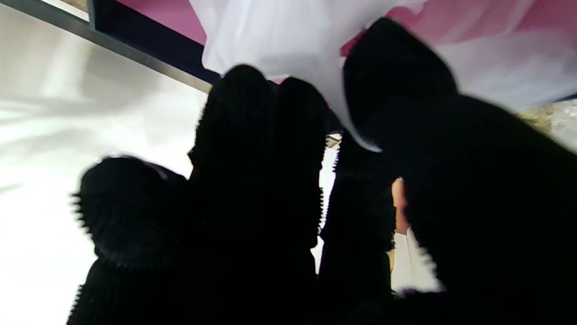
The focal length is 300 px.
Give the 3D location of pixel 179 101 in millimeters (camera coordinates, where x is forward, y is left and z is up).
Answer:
(385, 145, 81)

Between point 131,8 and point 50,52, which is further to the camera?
point 50,52

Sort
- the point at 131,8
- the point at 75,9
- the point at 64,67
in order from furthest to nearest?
the point at 64,67 > the point at 75,9 > the point at 131,8

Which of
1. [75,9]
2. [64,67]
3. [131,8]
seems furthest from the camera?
[64,67]

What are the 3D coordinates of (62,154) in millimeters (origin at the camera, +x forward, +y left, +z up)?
(317, 257, 9)

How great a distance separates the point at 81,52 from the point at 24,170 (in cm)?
14.6

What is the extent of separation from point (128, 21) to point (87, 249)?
31.9 cm

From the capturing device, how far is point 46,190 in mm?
310

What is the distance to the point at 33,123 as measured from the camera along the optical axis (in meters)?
0.300

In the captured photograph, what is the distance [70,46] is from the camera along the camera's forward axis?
0.316m

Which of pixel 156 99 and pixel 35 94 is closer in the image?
pixel 35 94

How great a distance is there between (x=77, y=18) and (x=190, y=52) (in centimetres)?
24.1

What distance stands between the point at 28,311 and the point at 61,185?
14.5 cm

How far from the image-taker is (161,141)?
375mm

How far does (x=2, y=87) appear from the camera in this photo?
0.935ft

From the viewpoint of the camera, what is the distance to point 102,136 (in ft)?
1.109

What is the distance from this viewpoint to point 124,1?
0.118 metres

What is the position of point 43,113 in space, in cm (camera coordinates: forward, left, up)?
(30.5, 27.0, 5.4)

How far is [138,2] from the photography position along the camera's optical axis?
118 millimetres

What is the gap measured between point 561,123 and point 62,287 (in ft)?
1.689

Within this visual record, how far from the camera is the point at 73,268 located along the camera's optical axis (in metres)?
0.327

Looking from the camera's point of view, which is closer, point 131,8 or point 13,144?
point 131,8

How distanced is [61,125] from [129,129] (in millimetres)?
71
